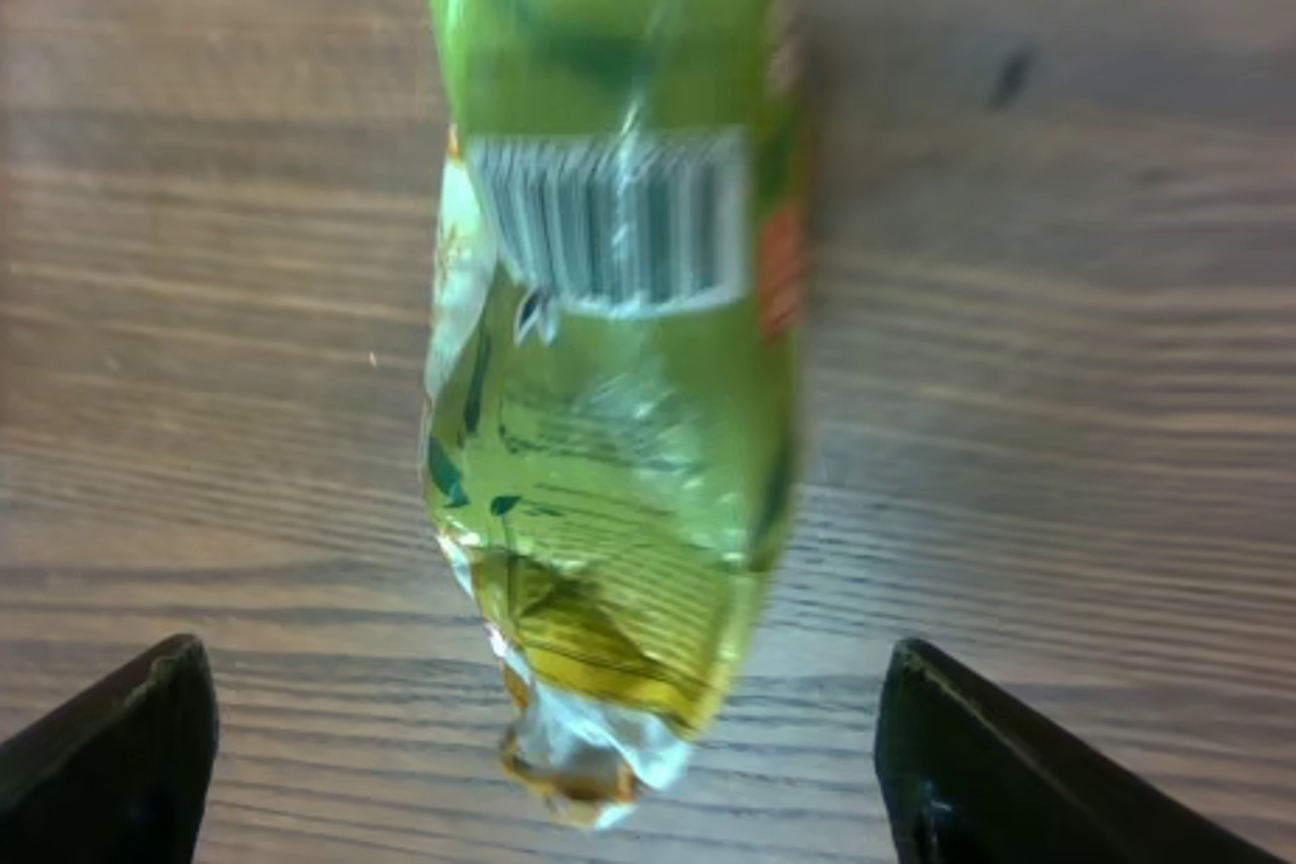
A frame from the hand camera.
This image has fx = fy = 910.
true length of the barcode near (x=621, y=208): 31 mm
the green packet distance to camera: 119 mm
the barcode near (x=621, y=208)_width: 21 mm
